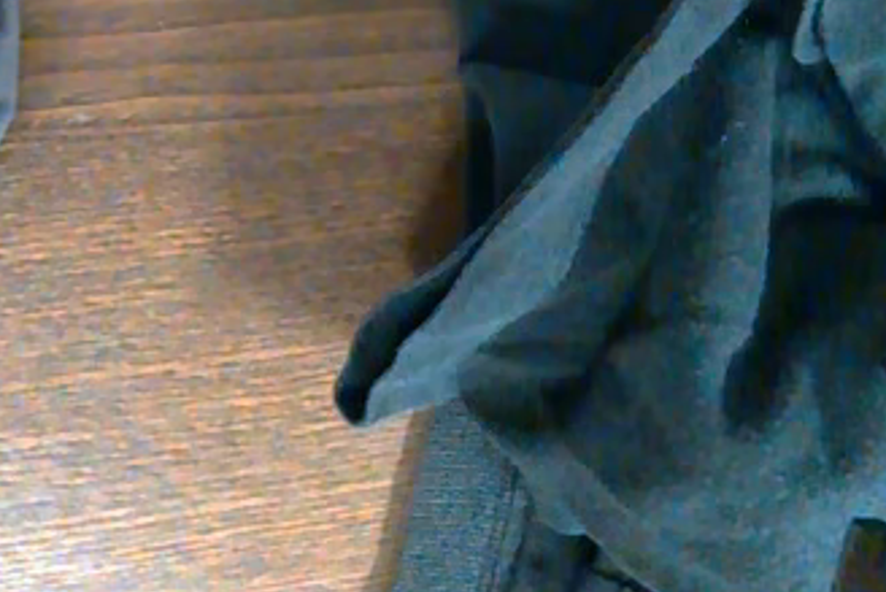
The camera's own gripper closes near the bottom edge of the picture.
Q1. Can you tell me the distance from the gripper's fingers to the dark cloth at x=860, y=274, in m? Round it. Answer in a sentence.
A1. The gap from the gripper tips to the dark cloth at x=860, y=274 is around 0.11 m.

